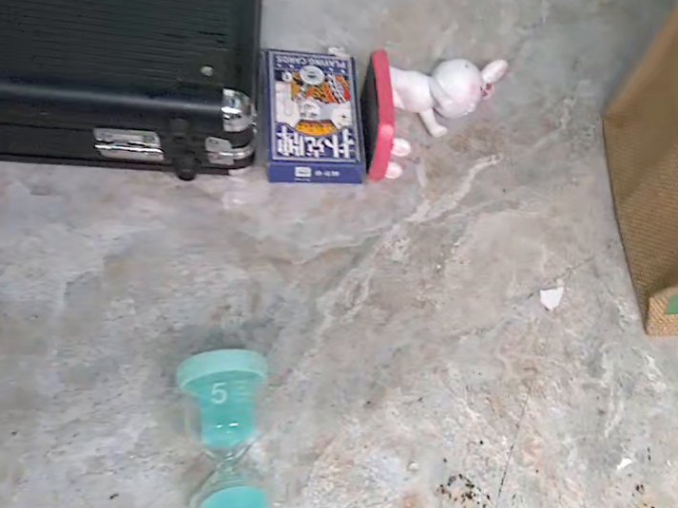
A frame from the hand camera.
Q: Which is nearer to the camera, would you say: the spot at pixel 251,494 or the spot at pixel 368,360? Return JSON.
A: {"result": "spot at pixel 251,494"}
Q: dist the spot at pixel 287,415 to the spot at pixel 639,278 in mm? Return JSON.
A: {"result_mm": 247}
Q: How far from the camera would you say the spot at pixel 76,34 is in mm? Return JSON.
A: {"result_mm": 397}
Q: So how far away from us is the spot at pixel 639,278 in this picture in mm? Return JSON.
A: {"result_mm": 412}
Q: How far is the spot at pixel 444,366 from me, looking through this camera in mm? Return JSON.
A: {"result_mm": 384}
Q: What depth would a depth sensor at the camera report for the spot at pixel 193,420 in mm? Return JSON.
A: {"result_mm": 365}
